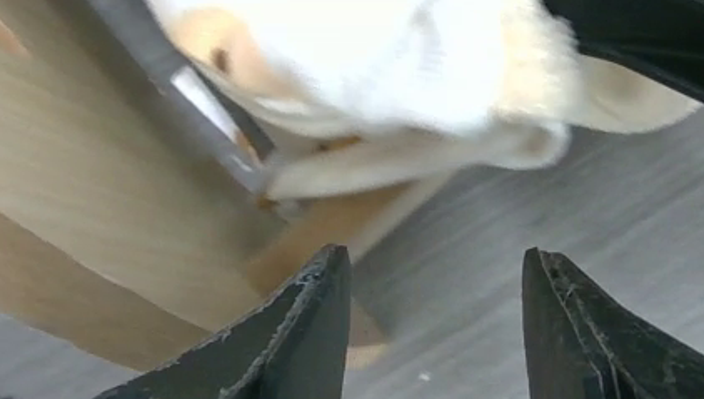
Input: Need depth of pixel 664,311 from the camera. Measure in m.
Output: 0.272 metres
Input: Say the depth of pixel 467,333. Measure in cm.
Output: 28.8 centimetres
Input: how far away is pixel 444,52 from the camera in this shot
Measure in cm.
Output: 11.2 centimetres
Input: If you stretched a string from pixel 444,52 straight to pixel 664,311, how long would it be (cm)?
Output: 20.5 centimetres
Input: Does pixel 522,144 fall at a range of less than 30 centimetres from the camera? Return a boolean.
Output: true
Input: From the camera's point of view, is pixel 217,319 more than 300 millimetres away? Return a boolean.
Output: false
